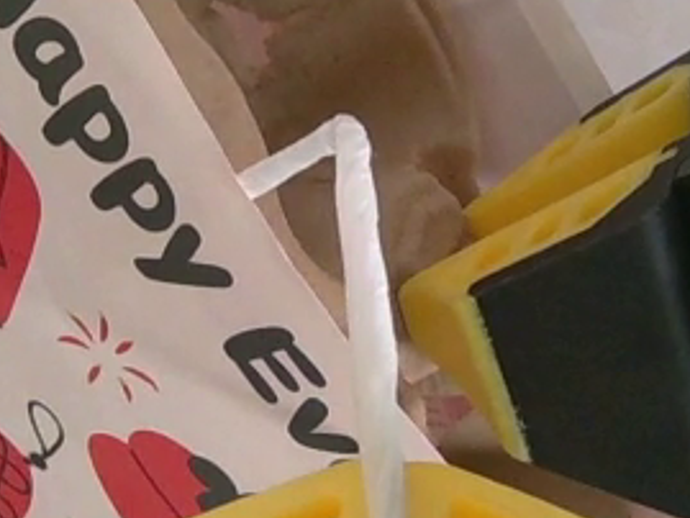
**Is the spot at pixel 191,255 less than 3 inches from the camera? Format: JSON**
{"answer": false}

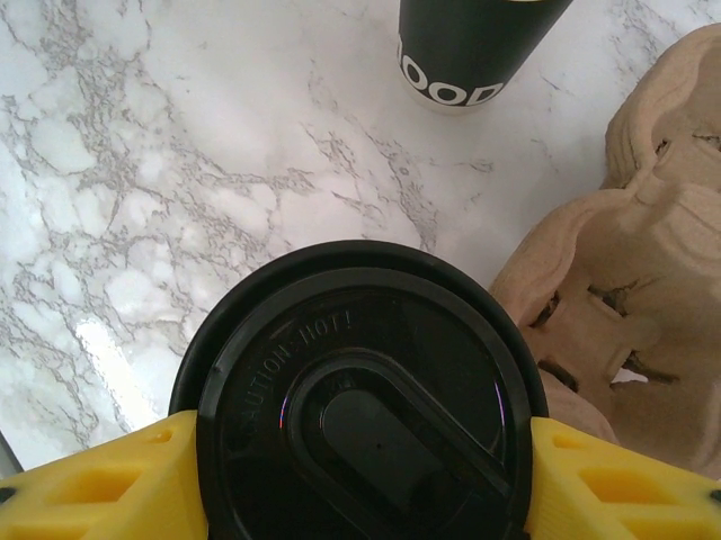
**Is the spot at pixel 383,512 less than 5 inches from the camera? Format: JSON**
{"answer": true}

